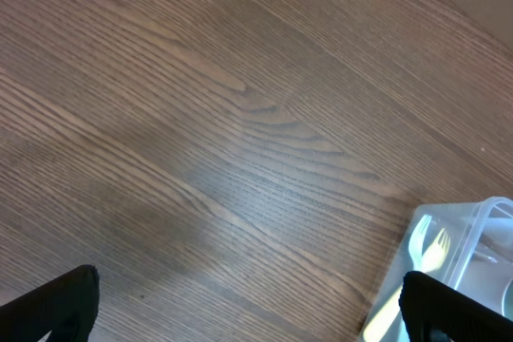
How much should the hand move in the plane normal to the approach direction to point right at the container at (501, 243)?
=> Shift 29.6 centimeters right and 16.4 centimeters down.
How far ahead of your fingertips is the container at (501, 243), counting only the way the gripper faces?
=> Still 21.9 centimeters.
